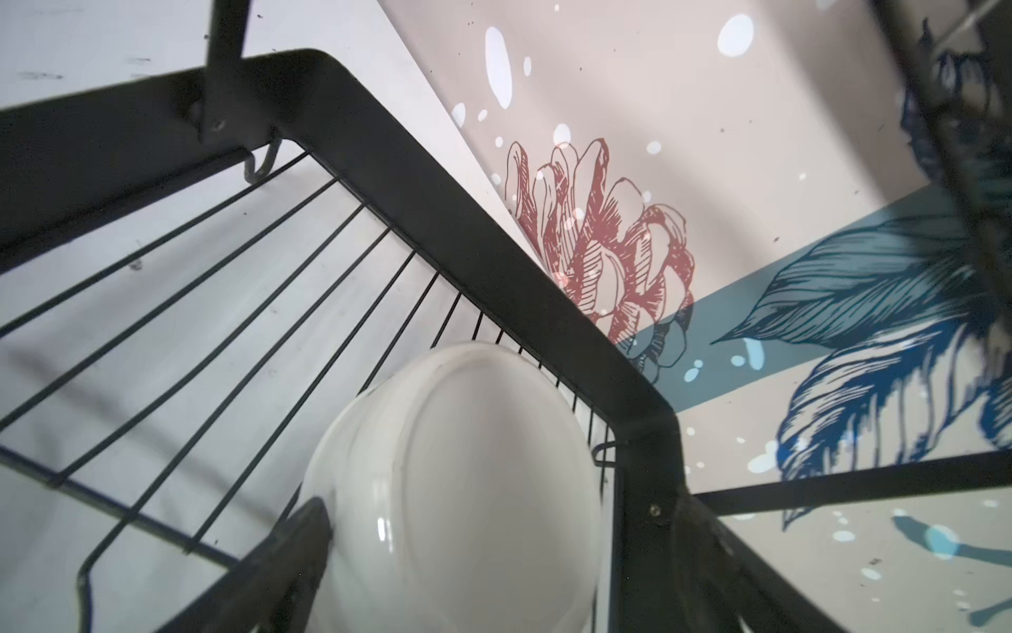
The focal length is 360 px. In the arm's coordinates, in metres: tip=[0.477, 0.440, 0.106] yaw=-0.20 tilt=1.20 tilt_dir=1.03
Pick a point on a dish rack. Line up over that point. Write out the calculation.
Dish rack: at (138, 148)
Where the gripper would land: (369, 536)
Offset right in the picture ≈ -0.113 m
Offset up in the picture ≈ 0.090 m
Picture right, in the arm's axes = (cos(yaw), sin(yaw)) = (cos(-0.20), sin(-0.20)) = (0.980, -0.199)
Picture up, in the arm's axes = (-sin(yaw), cos(yaw)) = (0.199, 0.980)
Move = offset right × picture right + offset up × picture up = -0.113 × (0.980, -0.199) + 0.090 × (0.199, 0.980) = (-0.093, 0.111) m
Target = tip + move = (0.477, 0.440) + (-0.093, 0.111) = (0.384, 0.551) m
Length of the move = √((-0.093)² + 0.111²) = 0.145 m
Lined up before the move (within 0.02 m)? 0.145 ≥ 0.02, so no
